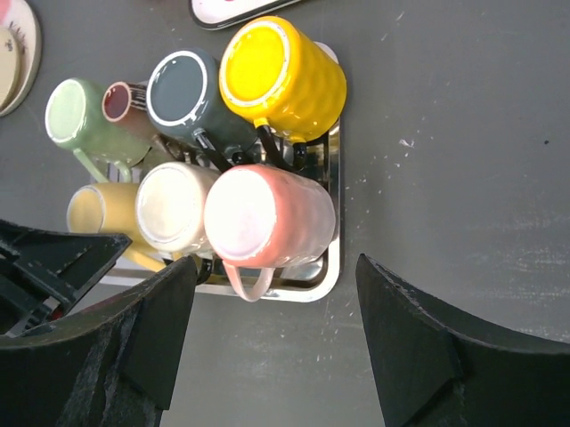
To place the yellow mug near (280, 76) at the pink mug near (267, 218), would a person move it down or up in the picture?
Down.
Does a 100mm forward stroke of the gripper carry the fingertips past the pink mug near (267, 218)? Return a boolean.
True
